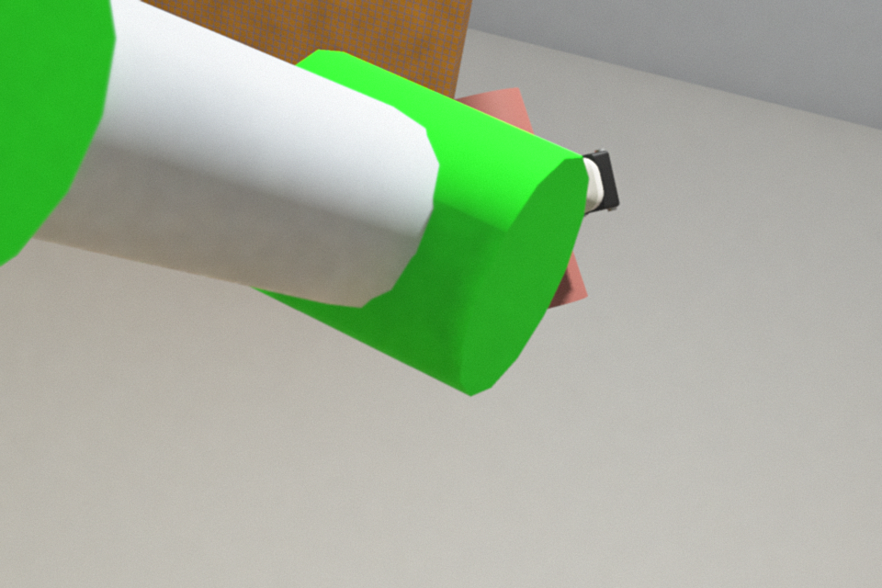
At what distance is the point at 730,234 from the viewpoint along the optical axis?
9.047ft

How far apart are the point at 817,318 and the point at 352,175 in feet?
7.359

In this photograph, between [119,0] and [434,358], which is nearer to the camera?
[119,0]

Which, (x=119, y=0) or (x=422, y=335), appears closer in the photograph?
(x=119, y=0)

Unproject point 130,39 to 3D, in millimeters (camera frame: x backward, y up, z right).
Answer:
(-383, 60, -73)

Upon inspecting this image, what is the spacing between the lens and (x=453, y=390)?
2333 millimetres

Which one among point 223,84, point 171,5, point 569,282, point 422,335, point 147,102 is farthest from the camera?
point 171,5

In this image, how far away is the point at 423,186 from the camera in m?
0.487

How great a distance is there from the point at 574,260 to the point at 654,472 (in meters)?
1.511

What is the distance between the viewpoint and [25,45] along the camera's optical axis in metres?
0.333

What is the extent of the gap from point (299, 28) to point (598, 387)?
0.679 metres

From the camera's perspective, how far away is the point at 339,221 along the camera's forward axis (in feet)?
1.494

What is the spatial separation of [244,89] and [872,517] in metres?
1.985

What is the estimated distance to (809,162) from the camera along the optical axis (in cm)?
298.6

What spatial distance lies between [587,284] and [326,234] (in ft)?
7.038

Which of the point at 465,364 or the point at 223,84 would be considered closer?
the point at 223,84

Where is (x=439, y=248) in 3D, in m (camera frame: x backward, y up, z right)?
(-0.488, 0.014, 0.000)

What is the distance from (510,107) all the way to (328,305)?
0.287 metres

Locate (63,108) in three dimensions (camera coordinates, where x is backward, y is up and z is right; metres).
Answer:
(-0.354, 0.040, -0.082)

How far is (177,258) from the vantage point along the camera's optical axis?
429mm

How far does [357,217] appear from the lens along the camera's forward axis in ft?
1.514

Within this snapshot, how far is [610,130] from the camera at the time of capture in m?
2.963

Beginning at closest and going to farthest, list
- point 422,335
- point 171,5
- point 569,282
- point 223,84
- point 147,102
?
point 147,102
point 223,84
point 422,335
point 569,282
point 171,5
